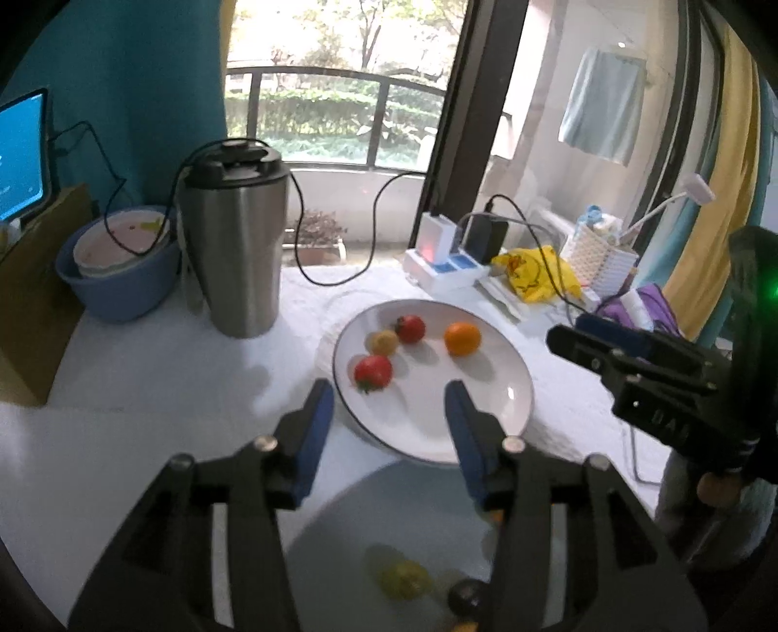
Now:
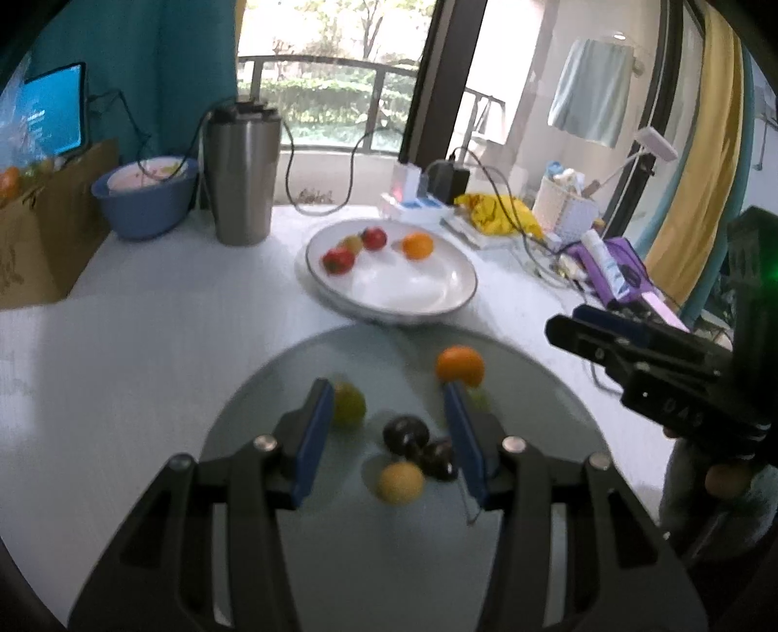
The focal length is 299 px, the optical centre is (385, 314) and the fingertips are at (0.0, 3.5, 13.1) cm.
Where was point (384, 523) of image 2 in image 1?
out of view
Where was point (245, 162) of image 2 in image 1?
[242, 240]
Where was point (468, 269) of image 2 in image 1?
[520, 369]
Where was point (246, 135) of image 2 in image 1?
[240, 205]
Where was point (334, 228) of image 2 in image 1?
[362, 319]
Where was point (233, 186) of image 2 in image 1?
[227, 270]
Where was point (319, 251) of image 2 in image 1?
[348, 355]
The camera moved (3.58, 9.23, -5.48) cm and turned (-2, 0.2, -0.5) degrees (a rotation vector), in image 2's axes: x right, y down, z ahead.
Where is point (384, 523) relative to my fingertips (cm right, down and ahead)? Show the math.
Match in image 1: out of view, so can't triangulate
Depth ≈ 13.9 cm
Right of the camera ≈ -0.1 cm
Down from the camera ≈ 11.9 cm
Offset = (right, down, depth) - fingertips = (-0.1, 11.9, 13.9) - (0.0, 3.5, 13.1) = (-0.1, 8.4, 0.8) cm
Is that point where the fingertips would close? no
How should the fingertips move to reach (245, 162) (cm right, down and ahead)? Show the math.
Match in image 1: (242, 240)
Lens distortion: too large to triangulate
Depth ≈ 25.1 cm
Right of the camera ≈ -14.2 cm
Down from the camera ≈ -15.4 cm
Offset = (right, down, depth) - fingertips = (-14.2, -15.4, 25.1) - (0.0, 3.5, 13.1) = (-14.2, -18.9, 12.0) cm
Is that point where the fingertips would close? no
